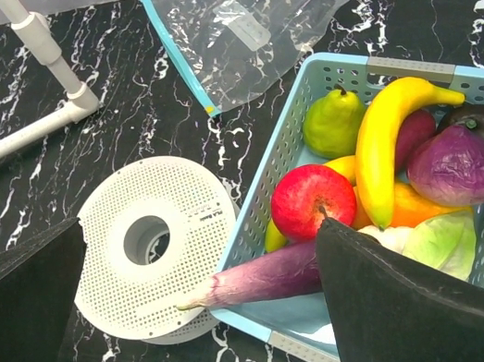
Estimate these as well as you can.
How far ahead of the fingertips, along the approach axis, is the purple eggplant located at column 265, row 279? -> 5.9 cm
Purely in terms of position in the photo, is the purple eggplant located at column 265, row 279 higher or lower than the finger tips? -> Lower
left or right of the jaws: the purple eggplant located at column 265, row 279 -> Right
